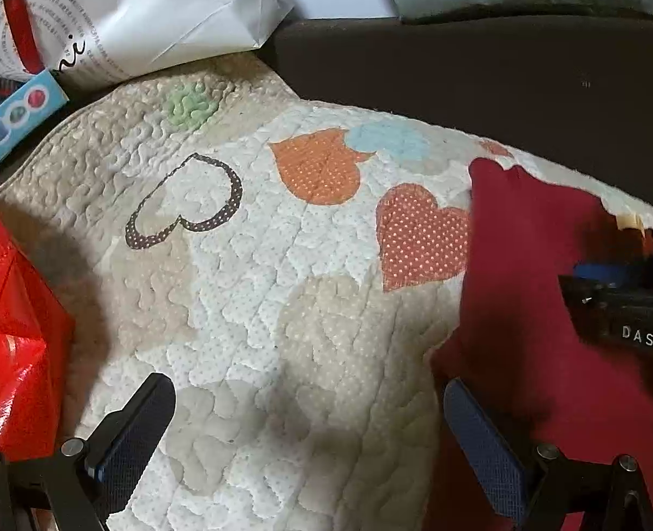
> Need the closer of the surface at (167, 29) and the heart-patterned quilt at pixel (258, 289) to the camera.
The heart-patterned quilt at pixel (258, 289).
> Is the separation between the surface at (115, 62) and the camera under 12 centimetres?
No.
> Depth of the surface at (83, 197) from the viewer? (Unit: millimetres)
269 millimetres.
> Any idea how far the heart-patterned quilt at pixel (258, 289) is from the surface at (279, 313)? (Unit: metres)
0.024 metres.
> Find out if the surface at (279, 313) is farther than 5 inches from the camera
Yes.
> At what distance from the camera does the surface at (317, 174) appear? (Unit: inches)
11.1 inches.
